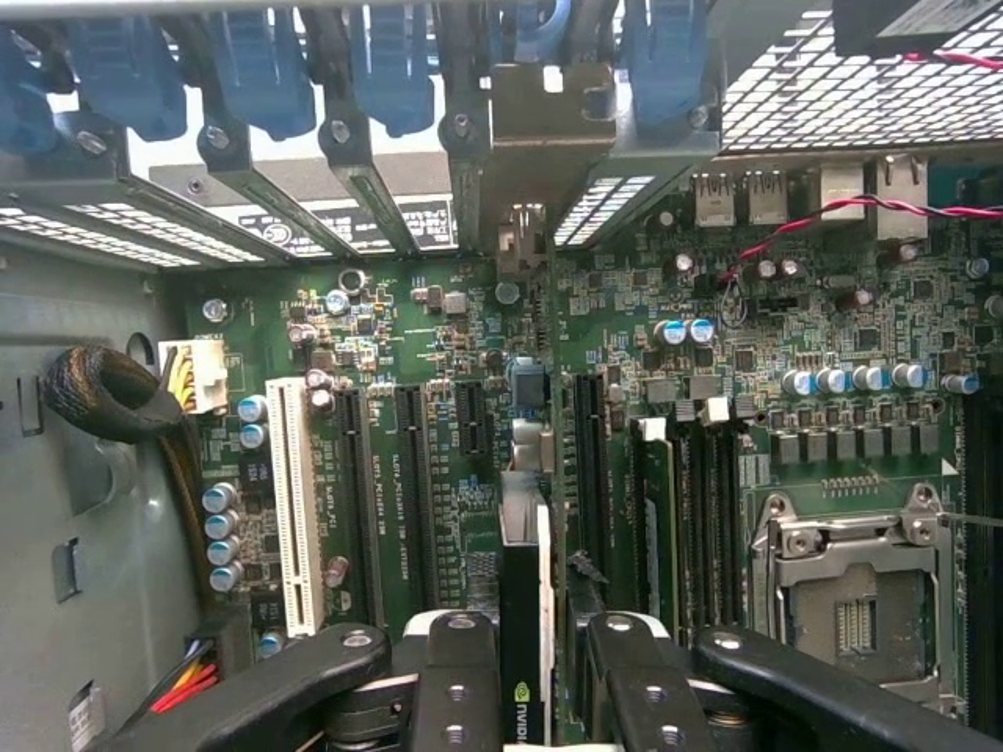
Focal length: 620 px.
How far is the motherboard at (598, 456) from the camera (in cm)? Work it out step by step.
Actual size ~ 27.4 cm
Opposite edges: (204, 466), (963, 448)
Size in the image = sqrt((963 - 204)**2 + (466 - 448)**2) = 759 px
Distance = focal length * actual size / size in the image = 620 * 27.4 / 759 = 22.4 cm
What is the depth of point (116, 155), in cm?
10.2
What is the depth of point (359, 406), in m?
0.21
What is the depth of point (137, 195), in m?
0.11
